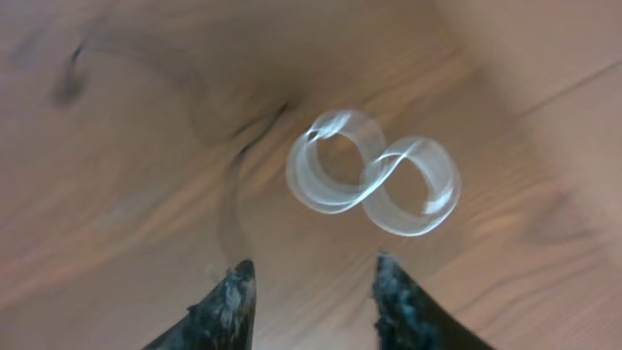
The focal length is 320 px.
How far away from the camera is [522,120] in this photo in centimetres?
43.4

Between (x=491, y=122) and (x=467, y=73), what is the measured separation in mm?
76

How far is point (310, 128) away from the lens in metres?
0.391

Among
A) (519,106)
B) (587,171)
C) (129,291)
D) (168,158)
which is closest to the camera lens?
(129,291)

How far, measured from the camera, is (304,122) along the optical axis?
0.391 meters

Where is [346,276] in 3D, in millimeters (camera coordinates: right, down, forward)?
(43, 115, 353)

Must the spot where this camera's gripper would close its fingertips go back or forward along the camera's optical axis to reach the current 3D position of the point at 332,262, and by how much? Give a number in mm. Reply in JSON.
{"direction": "forward", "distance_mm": 260}

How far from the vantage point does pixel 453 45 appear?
1.478 ft

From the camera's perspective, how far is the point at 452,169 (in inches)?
15.87

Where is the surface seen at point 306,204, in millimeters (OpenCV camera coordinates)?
(-2, 36, 367)

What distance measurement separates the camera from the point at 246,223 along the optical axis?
35.3 centimetres

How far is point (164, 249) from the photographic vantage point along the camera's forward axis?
0.335 m

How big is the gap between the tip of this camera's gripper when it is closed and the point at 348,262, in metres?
0.275

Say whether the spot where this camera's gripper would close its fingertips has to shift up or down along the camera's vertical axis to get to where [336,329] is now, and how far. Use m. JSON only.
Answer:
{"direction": "down", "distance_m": 0.133}

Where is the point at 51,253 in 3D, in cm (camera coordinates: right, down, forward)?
(-26.2, 8.1, 31.8)

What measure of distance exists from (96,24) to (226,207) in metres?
0.280

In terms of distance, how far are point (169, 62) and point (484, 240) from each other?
1.461 feet

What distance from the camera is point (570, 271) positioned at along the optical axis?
15.38 inches

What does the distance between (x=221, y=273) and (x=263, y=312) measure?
61mm

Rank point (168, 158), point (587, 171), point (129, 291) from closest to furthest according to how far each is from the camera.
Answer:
point (129, 291), point (168, 158), point (587, 171)

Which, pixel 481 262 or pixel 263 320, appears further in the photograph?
pixel 481 262

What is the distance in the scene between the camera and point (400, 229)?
0.375m

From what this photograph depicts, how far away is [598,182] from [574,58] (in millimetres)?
157

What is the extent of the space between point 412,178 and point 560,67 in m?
0.214

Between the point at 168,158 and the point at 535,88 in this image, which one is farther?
the point at 535,88

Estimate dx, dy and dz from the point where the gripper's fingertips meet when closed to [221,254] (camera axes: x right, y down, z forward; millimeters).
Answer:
(-94, 52, 246)

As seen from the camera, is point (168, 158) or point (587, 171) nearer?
point (168, 158)
